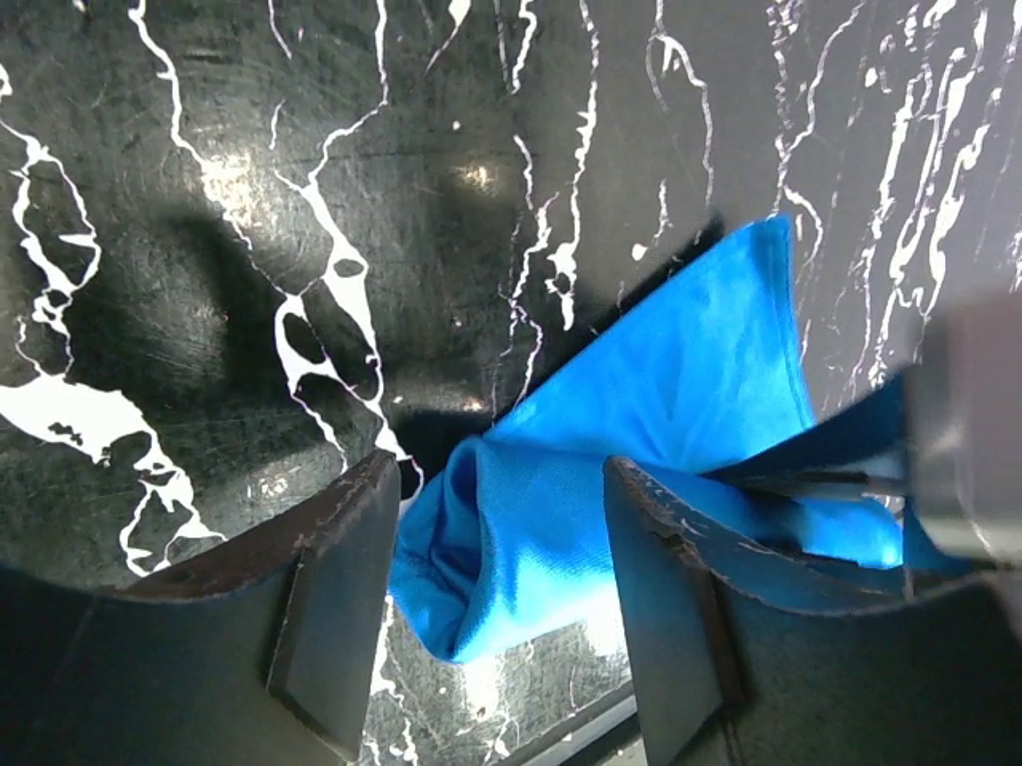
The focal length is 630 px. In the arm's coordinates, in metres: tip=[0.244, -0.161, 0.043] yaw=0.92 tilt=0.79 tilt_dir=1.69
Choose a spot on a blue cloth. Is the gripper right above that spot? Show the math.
Blue cloth: pixel (690, 386)
Going straight down, the gripper lands at: (434, 422)
Offset right in the picture ≈ 0.104 m
Offset up in the picture ≈ -0.008 m (measured parallel to the ground, though from here the point appears above the landing spot)
Picture right, in the arm's axes = (cos(yaw), sin(yaw)) = (cos(0.92), sin(0.92)) = (0.606, 0.796)
Picture up, in the arm's axes = (-sin(yaw), cos(yaw)) = (-0.796, 0.606)
Move = offset right * picture right + offset up * picture up = 0.104 * (0.606, 0.796) + (-0.008) * (-0.796, 0.606) = (0.069, 0.078) m
Target = tip + move = (0.244, -0.161) + (0.069, 0.078) = (0.313, -0.083) m
Distance to move = sqrt(0.069^2 + 0.078^2) = 0.104 m
Lined up (within 0.02 m)? 0.104 >= 0.02, so no
